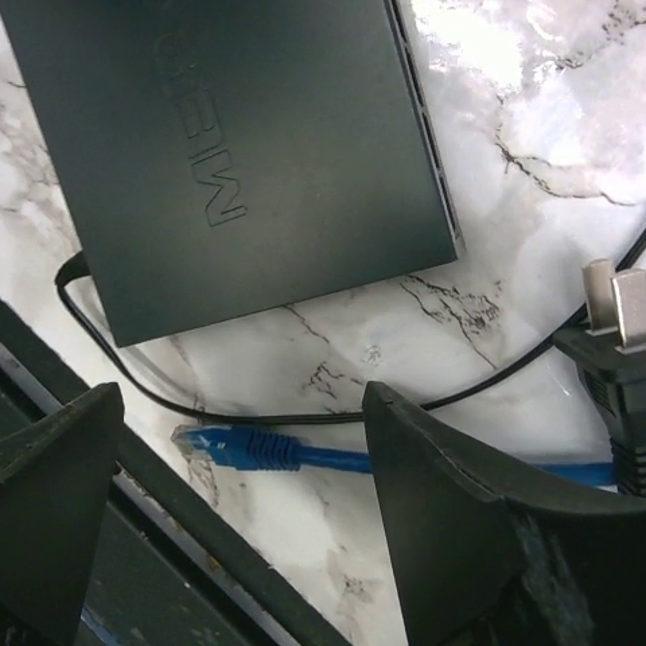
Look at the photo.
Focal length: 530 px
[request] Which one's nearer to the gripper jaws — the two-prong power plug located at (622, 350) or the loose blue plug located at (238, 447)?
[reply] closer: the loose blue plug
